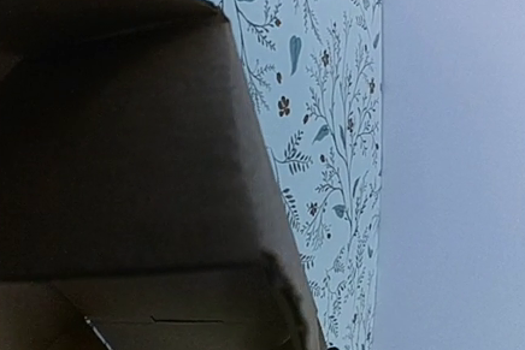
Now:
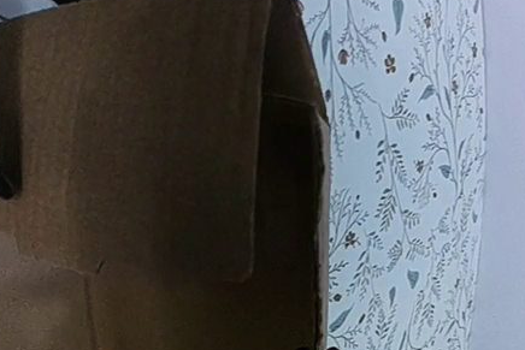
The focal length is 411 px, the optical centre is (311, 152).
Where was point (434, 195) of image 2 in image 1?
[328, 236]
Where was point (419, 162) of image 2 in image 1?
[312, 205]
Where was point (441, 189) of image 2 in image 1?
[335, 229]
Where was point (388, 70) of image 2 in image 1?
[281, 113]
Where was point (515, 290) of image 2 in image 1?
[415, 321]
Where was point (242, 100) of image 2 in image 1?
moved
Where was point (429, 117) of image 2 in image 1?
[323, 158]
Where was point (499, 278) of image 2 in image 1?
[397, 310]
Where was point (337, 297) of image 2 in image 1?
hidden
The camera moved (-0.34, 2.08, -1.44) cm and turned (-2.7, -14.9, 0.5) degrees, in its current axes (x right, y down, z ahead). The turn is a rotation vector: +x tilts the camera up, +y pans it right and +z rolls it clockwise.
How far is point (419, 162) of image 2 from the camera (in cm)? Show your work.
Match in image 1: (312, 205)
Lens distortion: small
Corrected for the turn = (312, 205) rotated by (2.7, 14.9, -0.5) degrees = (422, 186)
Disparity in y = 186 − 162 = 24 px
Pixels from centre = 186 − 152 = 34 px
Depth = (focal length × move down − pixels from centre × move ahead) / disparity = (411 × 2.08 − 34 × (-1.44)) / 24 = (854.88 − (-48.96)) / 24 = 903.84 / 24 = 37.7 cm
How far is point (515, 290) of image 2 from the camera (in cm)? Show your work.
Match in image 1: (415, 321)
Lens distortion: too large to triangulate
Depth ≈ 52.5 cm
